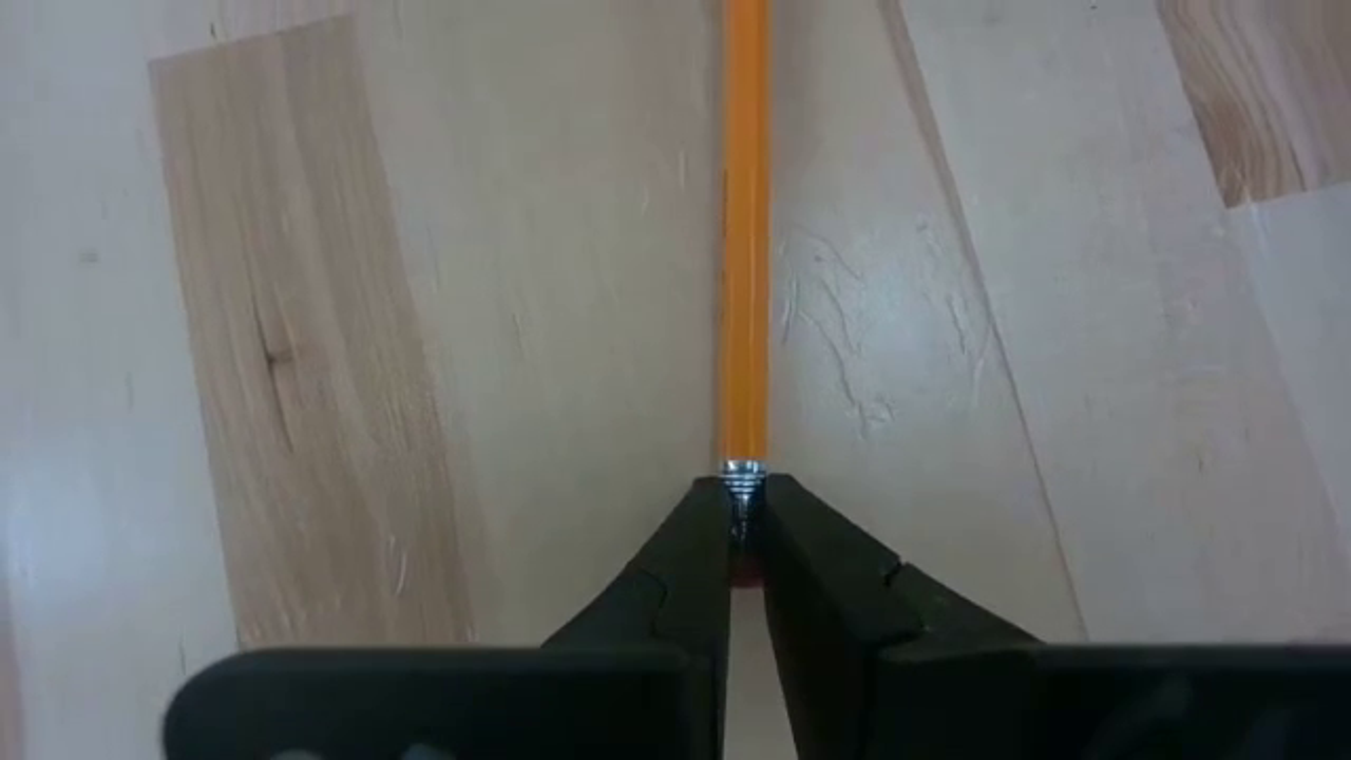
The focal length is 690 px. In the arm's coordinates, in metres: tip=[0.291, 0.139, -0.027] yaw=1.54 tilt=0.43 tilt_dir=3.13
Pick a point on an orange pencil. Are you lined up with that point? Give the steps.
Orange pencil: at (744, 362)
Going straight down, the gripper lands at: (744, 502)
Error right in the picture ≈ -0.001 m
Error up in the picture ≈ 0.022 m
Picture right, in the arm's axes = (cos(yaw), sin(yaw)) = (cos(1.54), sin(1.54)) = (0.031, 1.000)
Picture up, in the arm's axes = (-sin(yaw), cos(yaw)) = (-1.000, 0.031)
Move = error right × picture right + error up × picture up = -0.001 × (0.031, 1.000) + 0.022 × (-1.000, 0.031) = (-0.022, 0.000) m
Target = tip + move = (0.291, 0.139) + (-0.022, 0.000) = (0.269, 0.139) m
Distance to move = √((-0.022)² + 0.000²) = 0.022 m
Lined up (within 0.02 m)? 0.022 ≥ 0.02, so no
